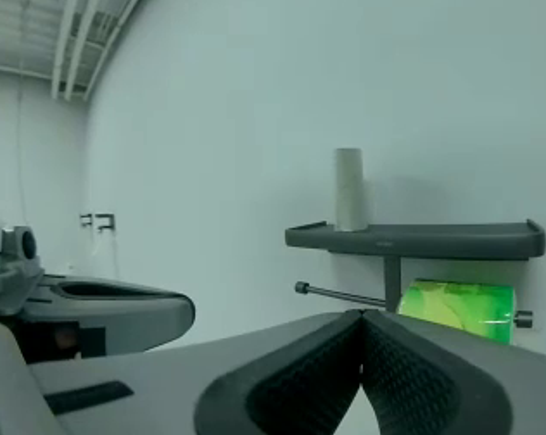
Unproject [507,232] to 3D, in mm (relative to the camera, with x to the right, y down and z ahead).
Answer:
(192, 20, 162)

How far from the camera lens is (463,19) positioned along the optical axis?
208mm

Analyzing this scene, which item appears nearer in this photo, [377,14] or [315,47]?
[377,14]

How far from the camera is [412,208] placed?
11.66 inches

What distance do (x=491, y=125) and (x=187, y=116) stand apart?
77.3cm

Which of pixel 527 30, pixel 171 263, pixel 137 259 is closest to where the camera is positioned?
pixel 527 30

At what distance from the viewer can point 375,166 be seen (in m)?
0.329

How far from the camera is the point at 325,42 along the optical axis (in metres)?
0.377

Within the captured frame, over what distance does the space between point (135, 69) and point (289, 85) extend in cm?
134.6

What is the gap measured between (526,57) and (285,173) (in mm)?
402

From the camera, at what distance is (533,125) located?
6.83 inches

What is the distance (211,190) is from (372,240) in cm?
48.7

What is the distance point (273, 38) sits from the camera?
47.5cm

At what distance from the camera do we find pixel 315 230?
0.998 feet

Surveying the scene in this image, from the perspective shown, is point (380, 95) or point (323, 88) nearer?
point (380, 95)

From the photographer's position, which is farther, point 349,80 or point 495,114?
point 349,80

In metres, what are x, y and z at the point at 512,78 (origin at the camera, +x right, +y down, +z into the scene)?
(0.257, -0.153, 0.180)

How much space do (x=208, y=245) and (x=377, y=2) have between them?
2.081 ft

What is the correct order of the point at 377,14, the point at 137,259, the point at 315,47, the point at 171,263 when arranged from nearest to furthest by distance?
the point at 377,14
the point at 315,47
the point at 171,263
the point at 137,259

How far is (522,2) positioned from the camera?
14.6 centimetres

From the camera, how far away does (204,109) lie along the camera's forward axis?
2.241ft

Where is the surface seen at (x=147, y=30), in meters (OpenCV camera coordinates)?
(-0.776, -0.985, 1.274)

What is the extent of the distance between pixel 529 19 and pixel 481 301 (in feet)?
1.076
